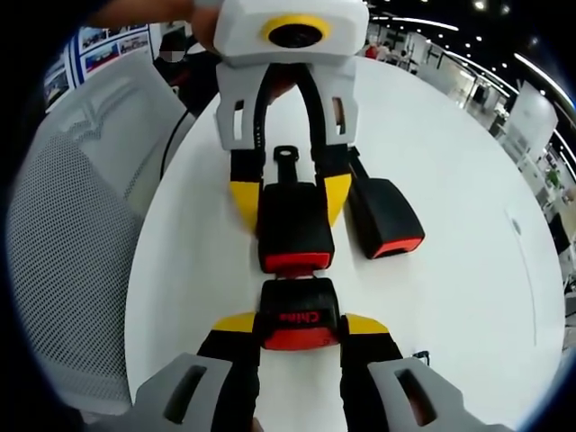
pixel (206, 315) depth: 12.4 cm
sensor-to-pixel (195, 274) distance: 14.1 cm
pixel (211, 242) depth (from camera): 15.8 cm
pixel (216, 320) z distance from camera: 12.3 cm
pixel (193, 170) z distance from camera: 20.6 cm
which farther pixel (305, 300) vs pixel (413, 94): Pixel (413, 94)
